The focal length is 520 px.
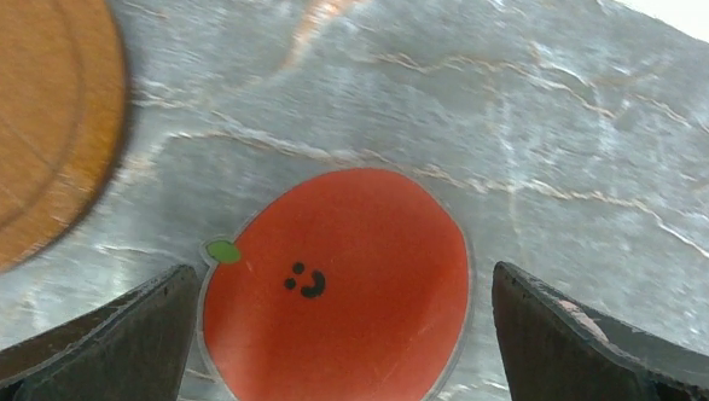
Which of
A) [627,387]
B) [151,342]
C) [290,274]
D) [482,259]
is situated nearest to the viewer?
[627,387]

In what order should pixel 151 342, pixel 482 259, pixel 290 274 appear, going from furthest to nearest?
1. pixel 482 259
2. pixel 290 274
3. pixel 151 342

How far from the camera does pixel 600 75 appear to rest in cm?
17.7

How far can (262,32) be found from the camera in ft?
0.516

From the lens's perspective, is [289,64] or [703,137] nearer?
[289,64]

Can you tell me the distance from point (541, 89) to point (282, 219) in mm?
96

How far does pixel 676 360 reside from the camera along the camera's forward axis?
0.262 ft

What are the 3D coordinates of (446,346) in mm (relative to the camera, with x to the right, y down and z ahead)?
(27, 43, 152)

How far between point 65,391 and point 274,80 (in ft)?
0.344

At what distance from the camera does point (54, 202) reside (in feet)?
0.447

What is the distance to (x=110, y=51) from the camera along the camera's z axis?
13.9cm

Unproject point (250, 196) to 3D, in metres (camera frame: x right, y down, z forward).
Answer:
(-0.031, -0.001, 0.156)

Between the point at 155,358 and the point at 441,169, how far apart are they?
0.326 ft

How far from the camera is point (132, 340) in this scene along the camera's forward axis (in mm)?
103

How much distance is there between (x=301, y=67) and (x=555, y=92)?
8.4cm

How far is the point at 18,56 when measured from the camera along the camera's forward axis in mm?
137

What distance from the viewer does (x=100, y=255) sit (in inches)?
5.83

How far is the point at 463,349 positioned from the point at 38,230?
0.128 meters

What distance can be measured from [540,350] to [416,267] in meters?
0.044

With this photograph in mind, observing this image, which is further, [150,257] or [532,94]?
[532,94]

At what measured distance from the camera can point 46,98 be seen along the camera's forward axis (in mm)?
137

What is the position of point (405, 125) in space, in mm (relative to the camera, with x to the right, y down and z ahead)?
(16, -24, 165)

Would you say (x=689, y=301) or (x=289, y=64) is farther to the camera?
(x=689, y=301)
